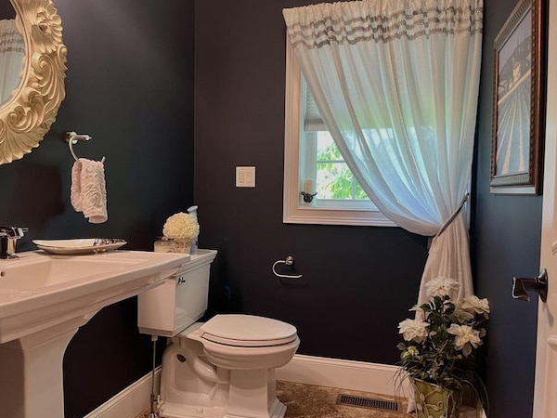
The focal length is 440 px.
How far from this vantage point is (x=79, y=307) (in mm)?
1031

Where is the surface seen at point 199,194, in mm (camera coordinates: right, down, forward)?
(-491, -89, 2689)

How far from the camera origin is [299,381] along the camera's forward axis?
2.53 m

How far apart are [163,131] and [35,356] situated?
151 cm

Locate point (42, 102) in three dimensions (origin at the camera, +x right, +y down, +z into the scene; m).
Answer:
(-0.81, -0.36, 1.48)

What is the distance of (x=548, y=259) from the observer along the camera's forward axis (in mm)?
925

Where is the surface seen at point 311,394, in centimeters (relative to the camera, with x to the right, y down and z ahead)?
(18, 102, 240)

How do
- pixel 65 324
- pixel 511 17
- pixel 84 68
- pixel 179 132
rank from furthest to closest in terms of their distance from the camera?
pixel 179 132, pixel 84 68, pixel 511 17, pixel 65 324

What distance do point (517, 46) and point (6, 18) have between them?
65.1 inches

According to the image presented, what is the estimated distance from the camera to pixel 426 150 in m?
2.21

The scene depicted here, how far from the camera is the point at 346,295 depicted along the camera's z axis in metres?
2.46

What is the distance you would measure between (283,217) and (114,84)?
3.74 ft

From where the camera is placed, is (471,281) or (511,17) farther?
(471,281)

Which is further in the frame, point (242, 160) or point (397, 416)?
point (242, 160)

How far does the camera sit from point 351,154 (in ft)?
7.62

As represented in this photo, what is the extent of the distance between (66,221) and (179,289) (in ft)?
1.98

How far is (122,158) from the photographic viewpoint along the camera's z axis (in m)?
2.03

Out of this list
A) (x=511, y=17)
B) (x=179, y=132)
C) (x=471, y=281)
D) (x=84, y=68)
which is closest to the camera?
(x=511, y=17)

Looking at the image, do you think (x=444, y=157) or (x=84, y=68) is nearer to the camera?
(x=84, y=68)

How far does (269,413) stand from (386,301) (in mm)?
865

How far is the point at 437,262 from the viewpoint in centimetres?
220

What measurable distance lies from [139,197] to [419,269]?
152 centimetres

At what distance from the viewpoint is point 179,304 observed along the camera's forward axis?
6.80 feet
